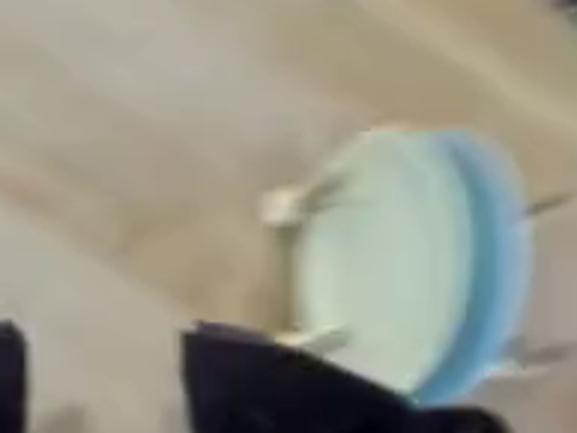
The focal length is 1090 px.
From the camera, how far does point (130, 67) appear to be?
0.51m

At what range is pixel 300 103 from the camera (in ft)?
1.76

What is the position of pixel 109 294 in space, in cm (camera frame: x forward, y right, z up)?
(48.7, -8.1, -3.5)

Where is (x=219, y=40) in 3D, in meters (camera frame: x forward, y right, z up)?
(0.529, -0.034, 0.084)

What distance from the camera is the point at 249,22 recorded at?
21.10 inches

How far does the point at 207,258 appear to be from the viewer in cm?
50.5

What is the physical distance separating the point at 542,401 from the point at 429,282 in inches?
6.02

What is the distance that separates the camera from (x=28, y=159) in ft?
1.60

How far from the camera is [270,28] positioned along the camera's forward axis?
21.22 inches

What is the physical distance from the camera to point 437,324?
16.25 inches

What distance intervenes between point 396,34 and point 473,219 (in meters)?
0.15

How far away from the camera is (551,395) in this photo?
0.55 m

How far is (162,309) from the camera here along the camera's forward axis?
49.3 centimetres

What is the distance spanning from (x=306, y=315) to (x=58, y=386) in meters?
0.12

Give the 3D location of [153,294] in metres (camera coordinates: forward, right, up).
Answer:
(0.493, -0.061, -0.035)
